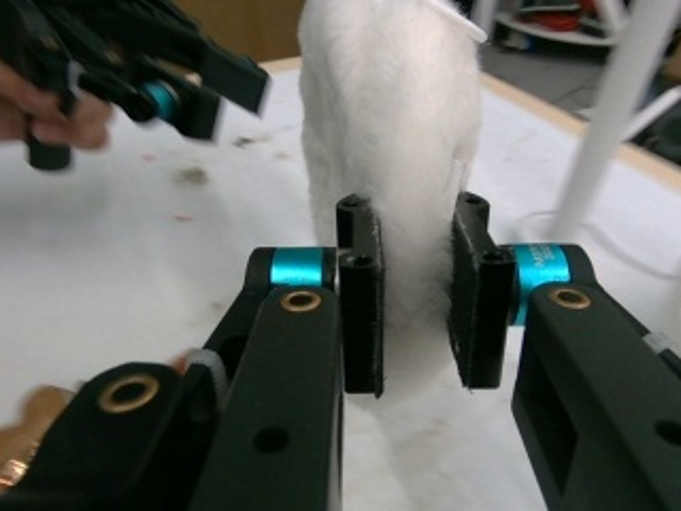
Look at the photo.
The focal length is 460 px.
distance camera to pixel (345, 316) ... 3.4in
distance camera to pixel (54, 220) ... 13.2in
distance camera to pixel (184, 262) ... 11.8in
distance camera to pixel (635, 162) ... 16.0in
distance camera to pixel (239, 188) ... 14.4in
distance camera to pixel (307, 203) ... 13.7in
